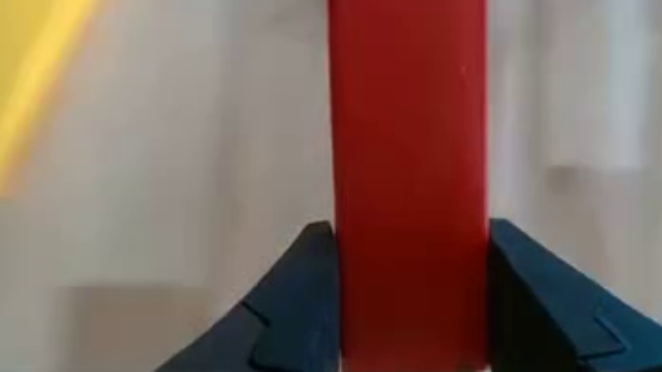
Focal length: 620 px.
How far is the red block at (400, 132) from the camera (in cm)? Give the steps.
Actual span ≈ 2.3 cm
Opposite edges: (332, 134), (484, 131)
Span in the image = √((484 − 332)² + (134 − 131)²) = 152 px
Depth = focal length × actual span / span in the image = 620 × 2.3 / 152 = 9.4 cm
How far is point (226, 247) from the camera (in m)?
0.172
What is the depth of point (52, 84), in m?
0.165
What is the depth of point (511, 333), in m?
0.080
